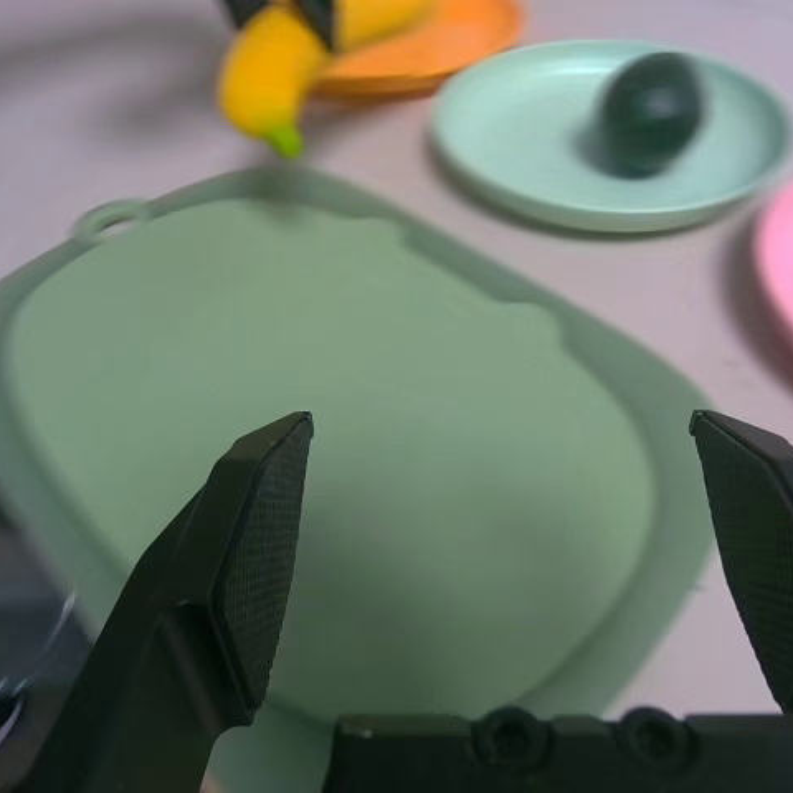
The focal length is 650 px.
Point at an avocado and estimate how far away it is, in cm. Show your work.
Location: (650, 119)
Endpoints: (650, 55), (650, 175)
Span in the image = 175 - 55 = 120 px
Actual span ≈ 5.9 cm
Depth = focal length * actual span / span in the image = 650 * 5.9 / 120 = 32.0 cm
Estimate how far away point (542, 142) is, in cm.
37.8
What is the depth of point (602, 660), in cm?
19.6
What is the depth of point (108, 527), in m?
0.232
